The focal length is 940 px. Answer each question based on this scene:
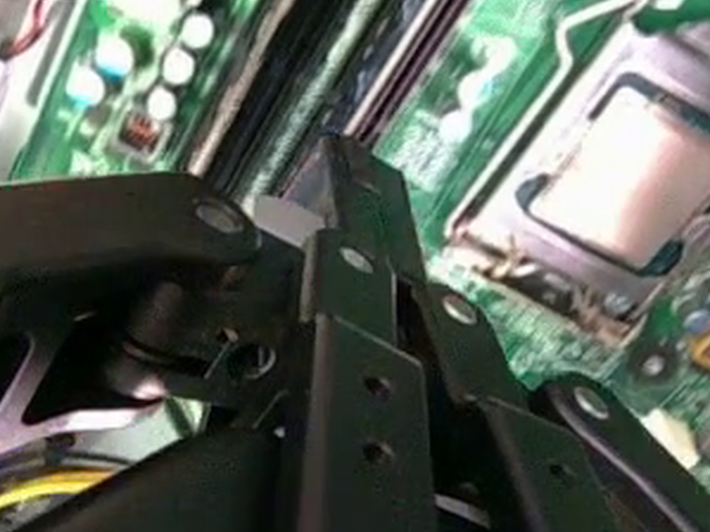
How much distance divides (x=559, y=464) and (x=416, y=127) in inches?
4.54

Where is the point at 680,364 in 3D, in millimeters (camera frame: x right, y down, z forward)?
(78, 24, 234)

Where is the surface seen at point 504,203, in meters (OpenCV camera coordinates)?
(0.032, -0.014, 0.208)

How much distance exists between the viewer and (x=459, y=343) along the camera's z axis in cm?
12.7

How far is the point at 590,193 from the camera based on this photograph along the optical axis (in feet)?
0.670

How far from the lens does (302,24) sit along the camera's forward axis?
0.187 meters

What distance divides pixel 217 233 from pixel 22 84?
0.382 ft

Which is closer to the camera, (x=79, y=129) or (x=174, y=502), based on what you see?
(x=174, y=502)

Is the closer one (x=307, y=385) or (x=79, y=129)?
(x=307, y=385)

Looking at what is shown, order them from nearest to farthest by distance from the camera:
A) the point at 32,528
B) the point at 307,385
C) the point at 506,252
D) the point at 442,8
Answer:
the point at 32,528, the point at 307,385, the point at 442,8, the point at 506,252

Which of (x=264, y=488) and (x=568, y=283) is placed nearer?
(x=264, y=488)

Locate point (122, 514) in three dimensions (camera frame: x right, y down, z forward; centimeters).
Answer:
(-1.9, 2.0, 7.4)

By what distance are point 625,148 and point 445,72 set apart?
40mm

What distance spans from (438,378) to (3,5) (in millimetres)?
146

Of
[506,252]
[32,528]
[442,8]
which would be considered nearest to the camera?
[32,528]

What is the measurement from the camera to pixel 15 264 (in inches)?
3.55

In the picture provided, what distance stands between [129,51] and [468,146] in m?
0.074

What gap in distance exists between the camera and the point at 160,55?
0.193m

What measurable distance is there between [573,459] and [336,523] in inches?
1.44

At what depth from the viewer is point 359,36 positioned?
18.9 cm

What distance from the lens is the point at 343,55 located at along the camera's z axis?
0.625ft

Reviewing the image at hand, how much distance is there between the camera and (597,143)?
198mm

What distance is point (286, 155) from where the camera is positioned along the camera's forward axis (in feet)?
0.663
